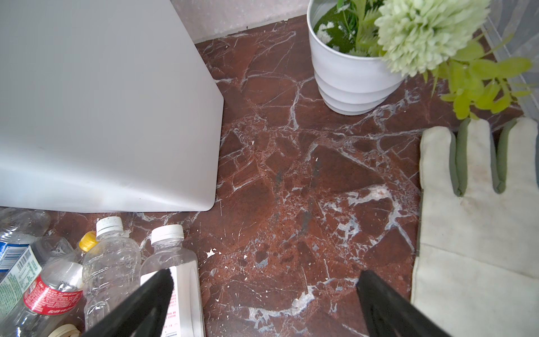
Which way, right or left, should the white cap at x=171, y=230 be pushed, as seen from the camera, to bring it to the middle of the picture?
right
For a loop over y counting up from 0 in top-left-origin pixel coordinates, which is reached first, the potted plant or the white work glove?
the potted plant
If the gripper shifted slightly left, as seen from its camera, would its distance to the white cap at x=171, y=230 become larger or smaller?
smaller
For someone behind the camera facing the same way, is the white work glove on their left-hand side?
no
Which answer, right or left, is the mistaken side of the gripper where the white work glove sits in the camera view?
left
Going to the potted plant and then back again, does the gripper move leftward first, in the camera's view?
no
